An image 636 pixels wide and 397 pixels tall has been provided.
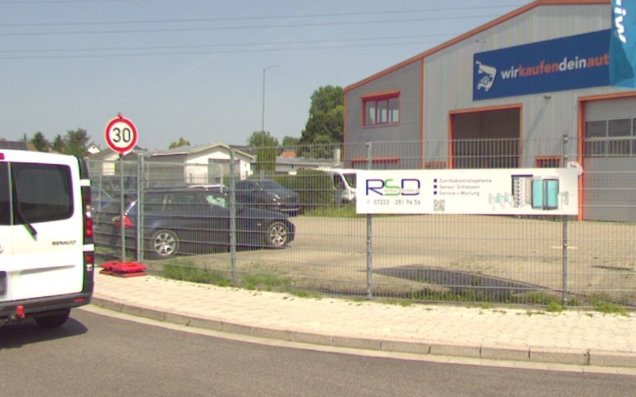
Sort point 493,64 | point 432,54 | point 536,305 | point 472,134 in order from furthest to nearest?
point 472,134
point 432,54
point 493,64
point 536,305

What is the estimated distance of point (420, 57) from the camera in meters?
32.1

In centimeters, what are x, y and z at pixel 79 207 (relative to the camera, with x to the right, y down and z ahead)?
(-267, 10, 784)

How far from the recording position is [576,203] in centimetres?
781

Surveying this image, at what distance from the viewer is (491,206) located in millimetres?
8190

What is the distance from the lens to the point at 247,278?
1101cm

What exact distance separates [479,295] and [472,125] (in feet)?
87.7

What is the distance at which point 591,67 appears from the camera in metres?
24.7

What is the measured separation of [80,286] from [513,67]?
23961 mm

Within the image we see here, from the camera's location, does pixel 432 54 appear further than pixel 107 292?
Yes

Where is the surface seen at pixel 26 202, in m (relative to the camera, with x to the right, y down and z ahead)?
(-3.59, 0.05, 8.69)

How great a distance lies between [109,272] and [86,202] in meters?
0.92

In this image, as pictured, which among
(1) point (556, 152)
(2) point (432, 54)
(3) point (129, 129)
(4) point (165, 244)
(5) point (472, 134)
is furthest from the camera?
(5) point (472, 134)

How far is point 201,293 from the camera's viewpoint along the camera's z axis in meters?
9.84

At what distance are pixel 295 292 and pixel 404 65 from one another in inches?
990

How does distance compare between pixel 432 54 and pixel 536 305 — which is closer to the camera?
pixel 536 305

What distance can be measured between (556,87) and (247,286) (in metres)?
19.7

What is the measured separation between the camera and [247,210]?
33.3ft

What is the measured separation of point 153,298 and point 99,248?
2.55 m

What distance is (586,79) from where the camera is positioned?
2480 centimetres

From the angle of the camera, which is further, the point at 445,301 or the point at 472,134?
the point at 472,134

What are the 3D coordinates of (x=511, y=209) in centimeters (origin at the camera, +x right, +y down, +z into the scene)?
(239, 13, 811)

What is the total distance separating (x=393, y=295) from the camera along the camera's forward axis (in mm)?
9342
